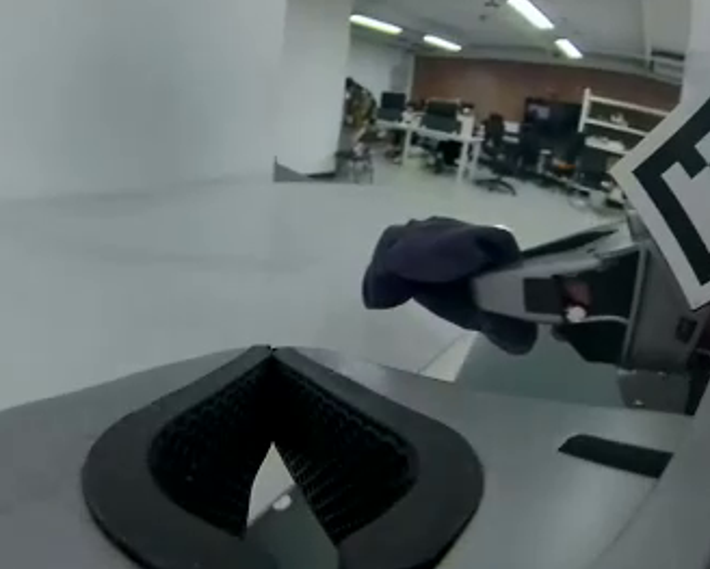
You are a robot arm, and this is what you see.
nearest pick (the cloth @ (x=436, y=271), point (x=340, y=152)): The cloth @ (x=436, y=271)
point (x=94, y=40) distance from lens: 30 centimeters
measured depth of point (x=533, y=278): 17 centimeters
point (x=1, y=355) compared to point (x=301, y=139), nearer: Point (x=1, y=355)
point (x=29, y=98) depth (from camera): 28 centimeters
